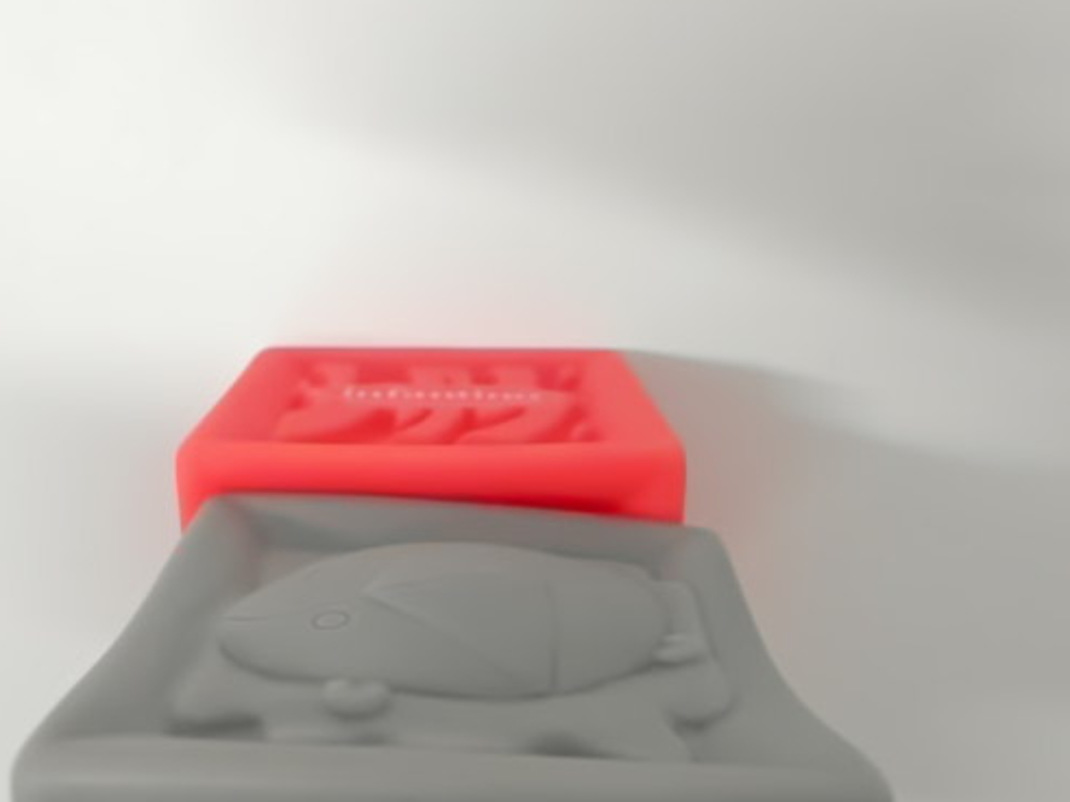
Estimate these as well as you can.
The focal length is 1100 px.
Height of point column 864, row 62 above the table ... 0.000 m.
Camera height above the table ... 0.161 m.
